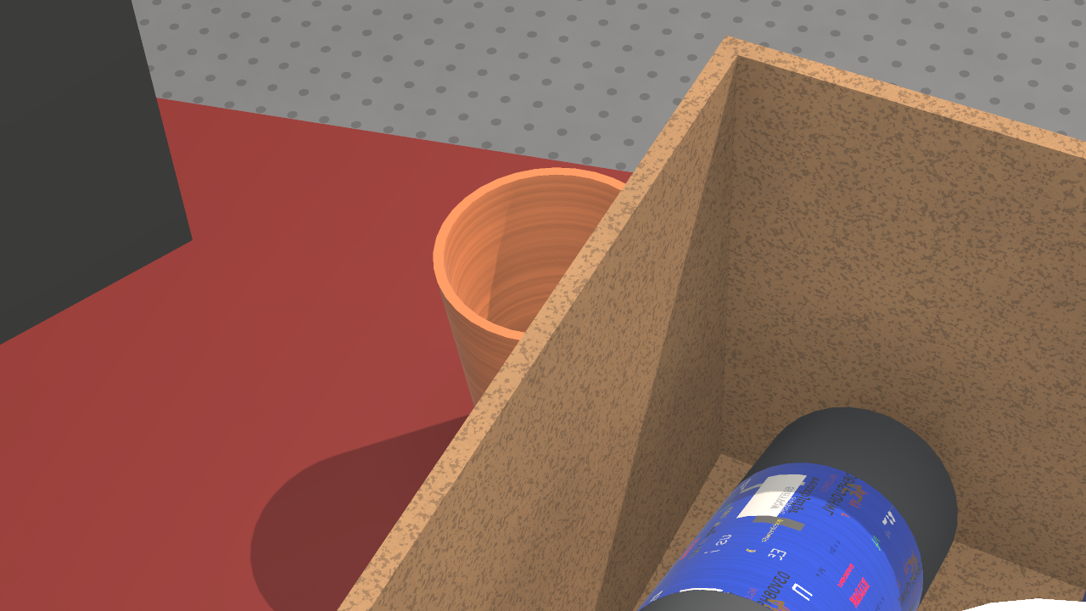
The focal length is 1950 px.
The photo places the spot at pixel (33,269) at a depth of 18.1 inches.
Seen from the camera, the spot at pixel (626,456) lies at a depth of 20.6 inches.
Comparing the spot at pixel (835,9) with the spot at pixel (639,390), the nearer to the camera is the spot at pixel (639,390).
